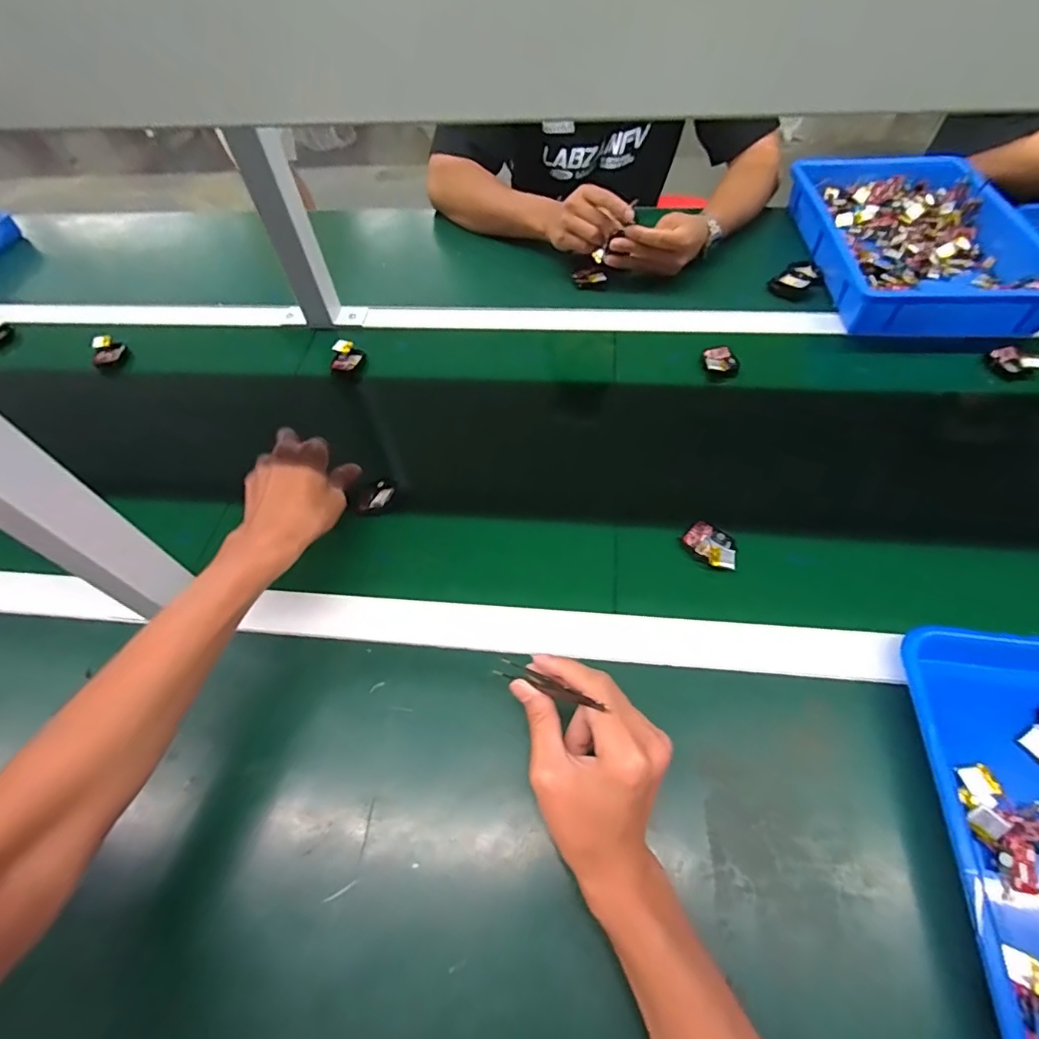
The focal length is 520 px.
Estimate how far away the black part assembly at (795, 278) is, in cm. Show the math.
Opposite edges: (774, 296), (816, 266)
Actual size: about 7.1 cm
Apparent size = sqrt((816 - 774)^2 + (296 - 266)^2) = 52 px
Depth = focal length * actual size / apparent size = 520 * 7.1 / 52 = 71.0 cm
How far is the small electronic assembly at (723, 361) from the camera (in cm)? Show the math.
Opposite edges: (701, 362), (739, 362)
Actual size: about 4.5 cm
Apparent size = 739 - 701 = 38 px
Depth = focal length * actual size / apparent size = 520 * 4.5 / 38 = 61.6 cm
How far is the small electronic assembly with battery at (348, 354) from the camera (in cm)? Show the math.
Opposite edges: (331, 359), (366, 359)
Actual size: about 4.4 cm
Apparent size = 366 - 331 = 35 px
Depth = focal length * actual size / apparent size = 520 * 4.4 / 35 = 65.4 cm
